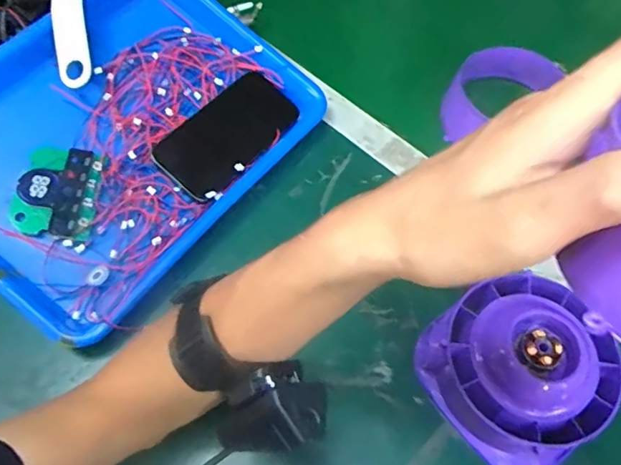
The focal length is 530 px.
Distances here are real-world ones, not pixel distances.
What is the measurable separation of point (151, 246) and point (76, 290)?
0.228ft

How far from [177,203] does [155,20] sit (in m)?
0.24

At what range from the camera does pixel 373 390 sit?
0.42m

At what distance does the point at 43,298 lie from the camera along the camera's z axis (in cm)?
43.5

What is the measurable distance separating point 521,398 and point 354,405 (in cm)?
12.5

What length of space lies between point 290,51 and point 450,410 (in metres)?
0.77

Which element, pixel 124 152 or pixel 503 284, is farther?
pixel 124 152

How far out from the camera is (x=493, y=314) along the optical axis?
0.40 m

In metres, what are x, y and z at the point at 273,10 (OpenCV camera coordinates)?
(-0.063, -0.387, 0.924)

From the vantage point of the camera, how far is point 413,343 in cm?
44.2

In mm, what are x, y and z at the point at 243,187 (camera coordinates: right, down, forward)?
(-60, -41, 482)

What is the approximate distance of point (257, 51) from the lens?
1.757ft

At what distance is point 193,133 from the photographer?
0.51m

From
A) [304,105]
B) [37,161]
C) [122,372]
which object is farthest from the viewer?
[304,105]

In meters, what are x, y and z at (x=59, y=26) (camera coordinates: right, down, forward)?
(-0.237, -0.194, 0.506)

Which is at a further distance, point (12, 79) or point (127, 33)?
point (127, 33)

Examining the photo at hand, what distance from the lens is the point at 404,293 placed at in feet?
1.57

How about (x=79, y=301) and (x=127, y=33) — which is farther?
(x=127, y=33)

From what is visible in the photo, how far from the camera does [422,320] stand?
0.46 metres

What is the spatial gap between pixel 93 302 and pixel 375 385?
24.0 centimetres

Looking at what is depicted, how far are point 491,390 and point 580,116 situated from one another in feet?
0.84

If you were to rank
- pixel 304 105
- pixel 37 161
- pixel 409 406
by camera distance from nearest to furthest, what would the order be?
pixel 409 406
pixel 37 161
pixel 304 105

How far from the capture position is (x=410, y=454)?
0.41 m
